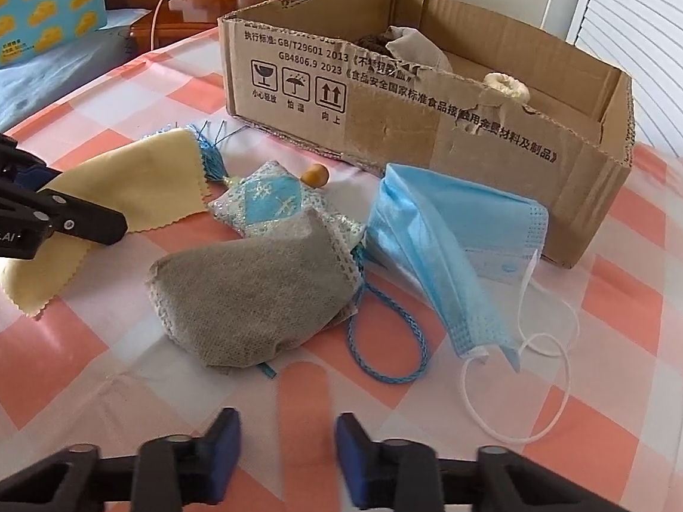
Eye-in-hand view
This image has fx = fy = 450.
Query: Looking at this photo, is the blue face mask or the cardboard box at (298,77) farther from where the picture was taken?
Result: the cardboard box
Query: Please tell me how long the grey pouch is. In centimetres, please.
Result: 8.6 cm
